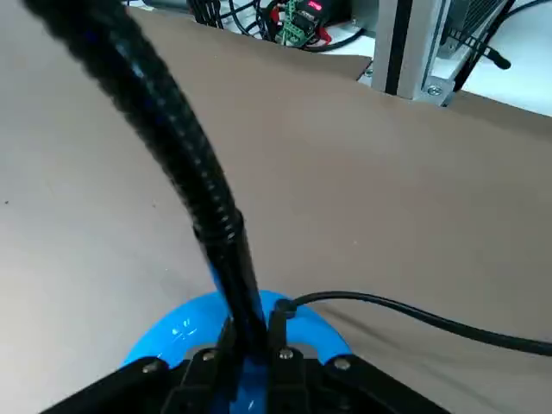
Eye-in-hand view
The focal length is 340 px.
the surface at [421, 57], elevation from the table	1.7 in
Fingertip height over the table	1.7 in
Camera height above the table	7.8 in
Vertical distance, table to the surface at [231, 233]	5.4 in
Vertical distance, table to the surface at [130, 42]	7.0 in
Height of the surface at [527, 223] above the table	0.0 in
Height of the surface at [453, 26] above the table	0.8 in
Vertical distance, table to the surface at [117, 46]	7.0 in
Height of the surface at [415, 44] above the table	2.1 in
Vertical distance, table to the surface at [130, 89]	6.8 in
